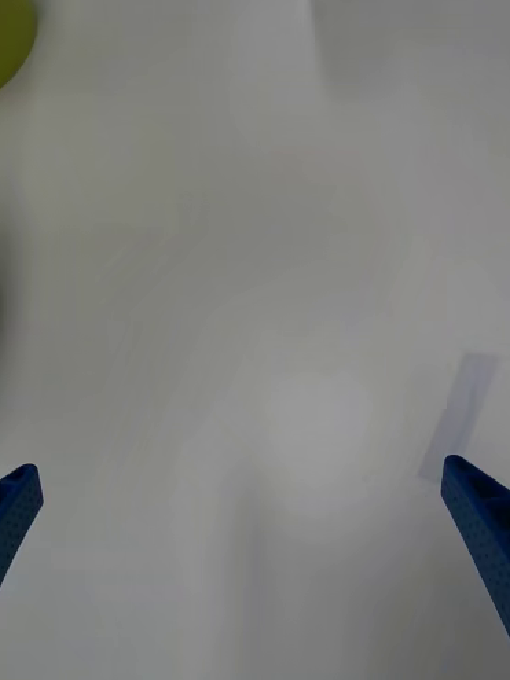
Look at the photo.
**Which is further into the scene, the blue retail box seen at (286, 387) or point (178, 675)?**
blue retail box not visible

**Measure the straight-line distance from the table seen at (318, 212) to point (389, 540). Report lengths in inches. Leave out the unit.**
8.6

